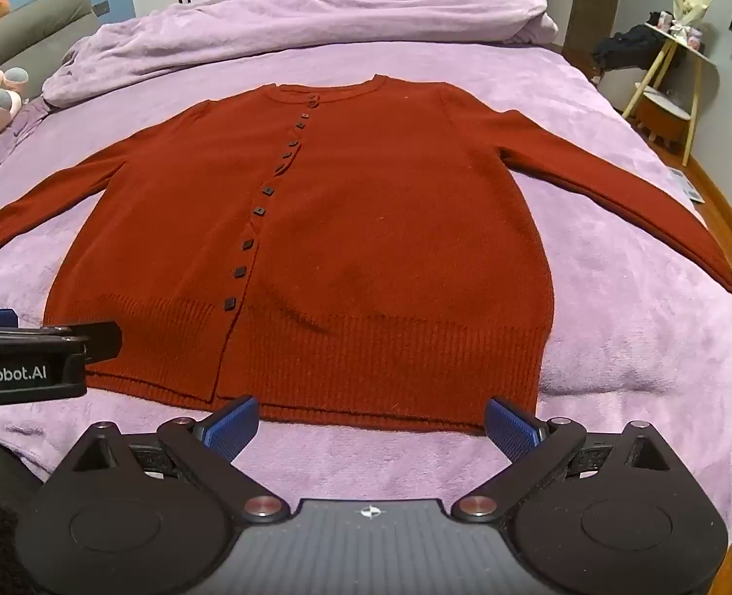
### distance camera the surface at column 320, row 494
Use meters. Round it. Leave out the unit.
0.19

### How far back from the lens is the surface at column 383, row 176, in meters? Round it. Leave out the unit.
0.34

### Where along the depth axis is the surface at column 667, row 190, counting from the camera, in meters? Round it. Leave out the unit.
0.35

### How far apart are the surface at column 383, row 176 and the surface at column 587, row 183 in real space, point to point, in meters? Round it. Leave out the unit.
0.22

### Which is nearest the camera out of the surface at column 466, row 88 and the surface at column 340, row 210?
surface at column 340, row 210

